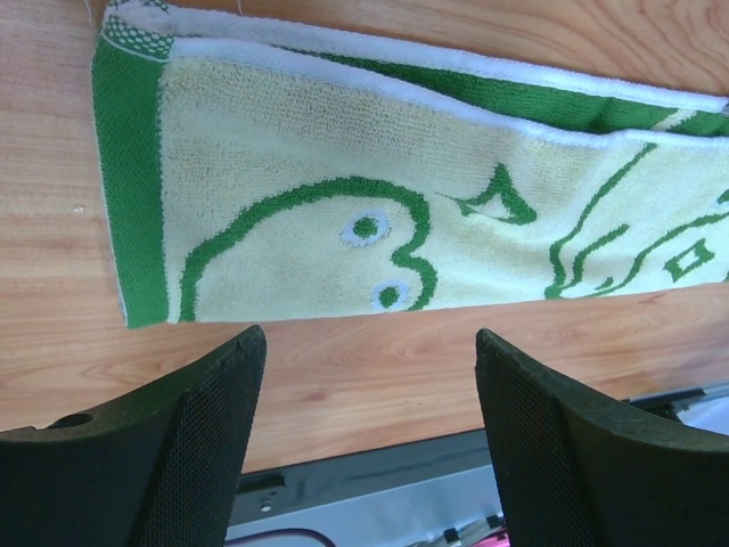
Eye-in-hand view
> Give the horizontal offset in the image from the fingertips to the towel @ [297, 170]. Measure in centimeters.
Around 2.4 centimeters to the left.
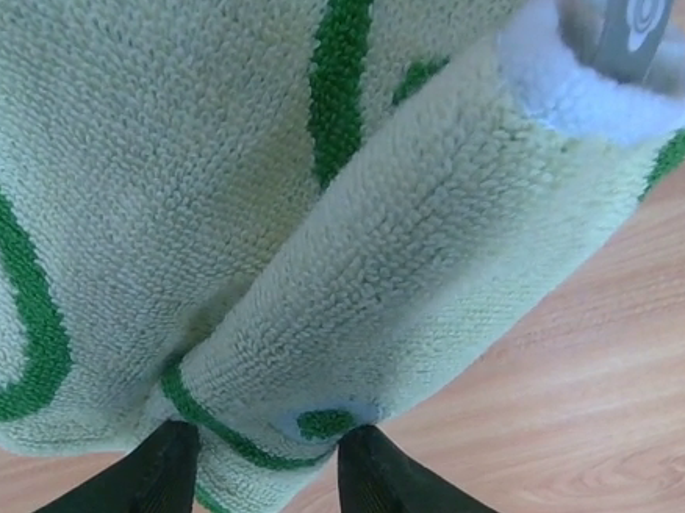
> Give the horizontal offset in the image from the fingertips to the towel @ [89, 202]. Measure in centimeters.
Around 2.8 centimeters to the left.
